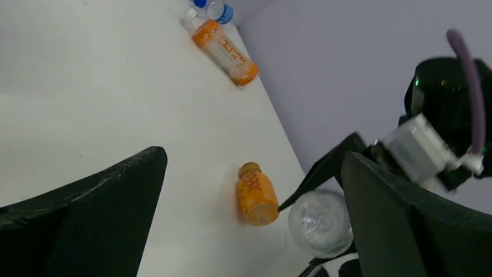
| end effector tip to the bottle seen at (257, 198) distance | 41.0 centimetres |
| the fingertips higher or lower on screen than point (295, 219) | higher |
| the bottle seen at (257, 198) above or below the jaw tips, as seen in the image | below |
